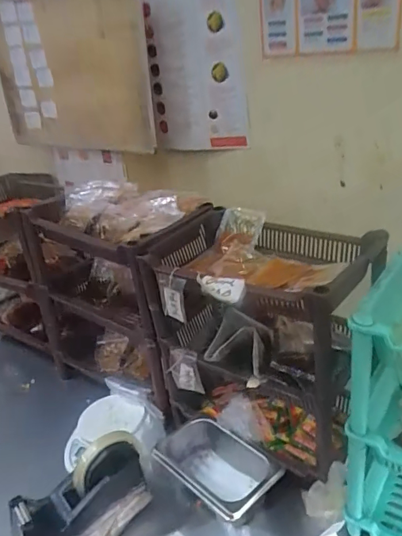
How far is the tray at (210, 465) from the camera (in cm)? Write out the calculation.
Edge pixels: (175, 430), (260, 500)
True size ≈ 15.6 cm
Size in pixels = sqrt((260 - 175)^2 + (500 - 430)^2) = 110 px
Focal length ≈ 450 px
Depth = focal length * true size / size in pixels = 450 * 15.6 / 110 = 63.8 cm
